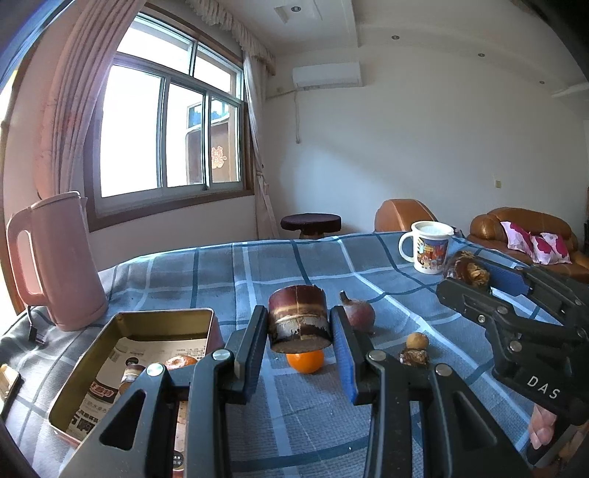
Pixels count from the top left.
Operator: Can you see whether the surface at (270, 201) or the short brown cylinder chunk at (297, 319) is farther from the camera?
Robot: the surface at (270, 201)
Operator: the orange at (306, 361) or the bench at (228, 272) nearer to camera
Robot: the orange
Operator: What's the depth of the surface at (300, 387) in this frame, in cm? A rough figure will do.
Robot: 19 centimeters
